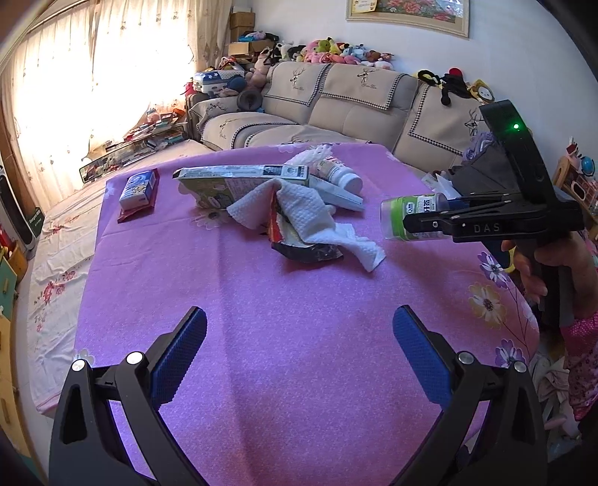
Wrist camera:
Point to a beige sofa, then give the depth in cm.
(336, 105), 138 centimeters
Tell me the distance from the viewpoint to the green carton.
roughly 24 centimeters
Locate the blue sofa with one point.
no blue sofa in view
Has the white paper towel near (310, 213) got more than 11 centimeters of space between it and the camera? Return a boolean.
true
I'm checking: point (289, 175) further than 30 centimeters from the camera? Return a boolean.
false
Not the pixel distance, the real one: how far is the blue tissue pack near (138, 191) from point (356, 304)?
roughly 35 centimeters
